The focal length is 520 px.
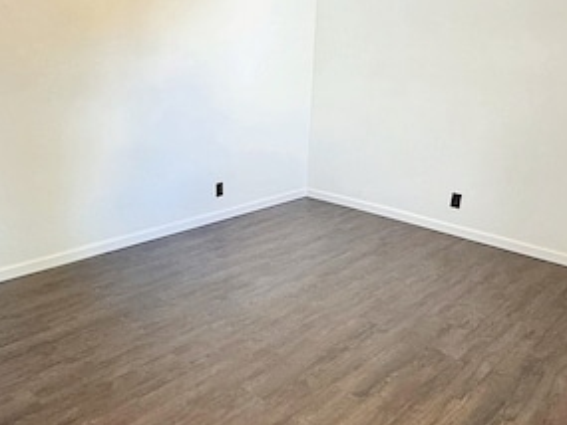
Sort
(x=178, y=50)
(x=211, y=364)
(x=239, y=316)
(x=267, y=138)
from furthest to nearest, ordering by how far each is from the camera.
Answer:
(x=267, y=138) → (x=178, y=50) → (x=239, y=316) → (x=211, y=364)

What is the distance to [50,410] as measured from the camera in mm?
2167

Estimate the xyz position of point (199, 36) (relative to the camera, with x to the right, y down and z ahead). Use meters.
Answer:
(-0.64, -1.32, 4.01)

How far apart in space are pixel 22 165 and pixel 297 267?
192 centimetres

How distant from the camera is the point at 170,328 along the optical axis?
285 centimetres

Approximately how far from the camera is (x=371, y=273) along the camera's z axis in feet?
12.0

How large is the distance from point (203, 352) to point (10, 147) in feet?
5.77

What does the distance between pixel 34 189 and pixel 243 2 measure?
220 cm

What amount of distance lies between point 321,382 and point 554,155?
251 cm

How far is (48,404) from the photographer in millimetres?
2202

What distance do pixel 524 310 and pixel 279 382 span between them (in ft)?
5.50

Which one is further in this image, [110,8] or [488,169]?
[488,169]

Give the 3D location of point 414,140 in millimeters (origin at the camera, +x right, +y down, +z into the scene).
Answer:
(1100, -598, 4480)

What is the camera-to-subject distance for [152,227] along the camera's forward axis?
4.10 m

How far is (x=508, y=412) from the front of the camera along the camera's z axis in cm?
230

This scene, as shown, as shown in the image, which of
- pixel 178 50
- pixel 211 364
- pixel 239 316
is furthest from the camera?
pixel 178 50

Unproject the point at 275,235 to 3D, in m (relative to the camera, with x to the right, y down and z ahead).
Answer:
(-0.07, 0.20, 4.32)

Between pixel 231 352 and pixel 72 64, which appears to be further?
pixel 72 64

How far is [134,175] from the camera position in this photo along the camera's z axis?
12.7 feet

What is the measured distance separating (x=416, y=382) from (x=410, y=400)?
0.15 metres

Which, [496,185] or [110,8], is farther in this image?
[496,185]

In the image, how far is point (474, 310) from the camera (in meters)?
3.18

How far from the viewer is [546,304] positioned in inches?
129
